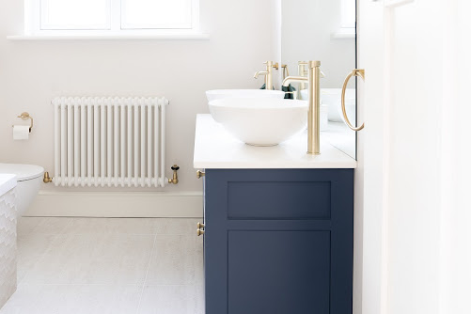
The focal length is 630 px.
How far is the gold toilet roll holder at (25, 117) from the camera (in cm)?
410.2
